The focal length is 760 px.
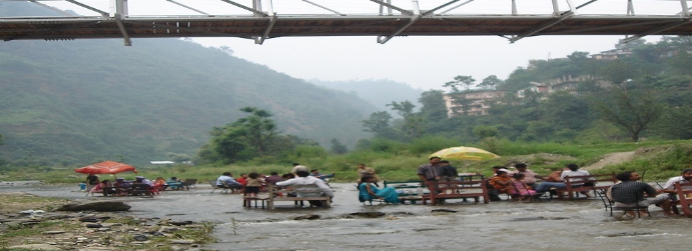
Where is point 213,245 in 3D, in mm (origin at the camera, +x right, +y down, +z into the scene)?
(-1990, 1803, 11568)

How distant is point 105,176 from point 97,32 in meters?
65.3

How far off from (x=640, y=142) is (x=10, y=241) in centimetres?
4767

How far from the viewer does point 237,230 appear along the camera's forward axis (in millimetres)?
14000

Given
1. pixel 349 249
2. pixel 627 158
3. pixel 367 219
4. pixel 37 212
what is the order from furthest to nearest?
1. pixel 627 158
2. pixel 37 212
3. pixel 367 219
4. pixel 349 249

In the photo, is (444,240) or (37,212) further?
(37,212)

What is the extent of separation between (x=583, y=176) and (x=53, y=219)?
41.3 ft

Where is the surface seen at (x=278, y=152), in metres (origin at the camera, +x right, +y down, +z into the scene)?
(-6.90, 2.76, 78.58)

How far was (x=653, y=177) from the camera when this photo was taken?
30.1 metres

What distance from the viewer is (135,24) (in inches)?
502

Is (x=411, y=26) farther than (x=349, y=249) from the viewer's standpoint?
Yes

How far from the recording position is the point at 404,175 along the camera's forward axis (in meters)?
47.5

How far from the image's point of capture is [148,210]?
70.5 feet

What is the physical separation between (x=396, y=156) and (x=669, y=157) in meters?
31.1

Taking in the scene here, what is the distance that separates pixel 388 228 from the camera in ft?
45.1

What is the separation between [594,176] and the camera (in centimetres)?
1993

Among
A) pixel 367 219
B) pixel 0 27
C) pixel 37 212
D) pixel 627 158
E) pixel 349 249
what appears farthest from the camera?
pixel 627 158

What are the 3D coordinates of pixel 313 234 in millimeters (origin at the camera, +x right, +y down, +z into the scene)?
(-553, 1843, 12900)

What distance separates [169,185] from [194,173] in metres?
33.6

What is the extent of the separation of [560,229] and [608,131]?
64.4m

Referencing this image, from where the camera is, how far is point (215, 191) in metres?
36.2

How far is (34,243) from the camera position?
1080cm

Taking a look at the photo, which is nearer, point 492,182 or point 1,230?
point 1,230
